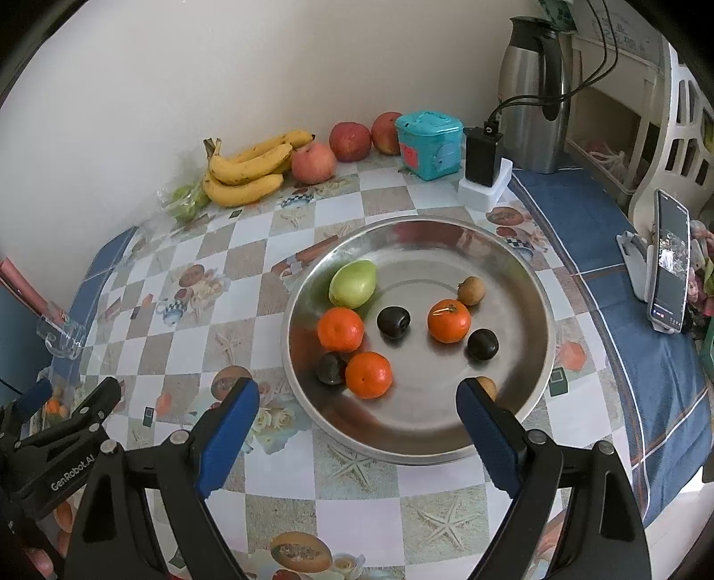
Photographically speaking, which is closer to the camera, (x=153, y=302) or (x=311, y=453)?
(x=311, y=453)

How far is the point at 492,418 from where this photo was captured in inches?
3.09

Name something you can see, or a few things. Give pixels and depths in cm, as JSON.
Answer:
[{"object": "metal plate", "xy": [527, 286], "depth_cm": 21.6}, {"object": "bench", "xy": [277, 451], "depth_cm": 20.9}, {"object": "pan", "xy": [513, 268], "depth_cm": 23.0}, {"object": "green pear", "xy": [353, 283], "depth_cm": 25.0}]

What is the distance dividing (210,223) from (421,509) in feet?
1.664

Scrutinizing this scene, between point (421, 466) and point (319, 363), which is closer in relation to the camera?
point (421, 466)

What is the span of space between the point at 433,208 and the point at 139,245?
2.038 feet

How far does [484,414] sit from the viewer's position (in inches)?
3.25

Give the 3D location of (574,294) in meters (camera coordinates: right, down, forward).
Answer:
(0.234, -0.013, 0.225)

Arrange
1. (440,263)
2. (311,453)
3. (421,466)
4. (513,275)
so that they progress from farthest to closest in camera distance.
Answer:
(440,263), (513,275), (311,453), (421,466)

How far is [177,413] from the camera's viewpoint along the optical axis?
0.799 ft

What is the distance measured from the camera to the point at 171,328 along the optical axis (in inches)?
12.44

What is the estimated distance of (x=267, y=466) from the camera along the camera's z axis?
0.664 ft

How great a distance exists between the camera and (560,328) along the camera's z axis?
212 mm

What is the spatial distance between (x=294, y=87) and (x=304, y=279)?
40.9 centimetres

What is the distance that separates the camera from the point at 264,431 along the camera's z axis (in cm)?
22.0

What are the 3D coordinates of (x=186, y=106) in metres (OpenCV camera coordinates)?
(-0.348, -0.413, 0.368)

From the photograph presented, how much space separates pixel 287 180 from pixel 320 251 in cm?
21.9

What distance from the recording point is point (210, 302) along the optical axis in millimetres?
323
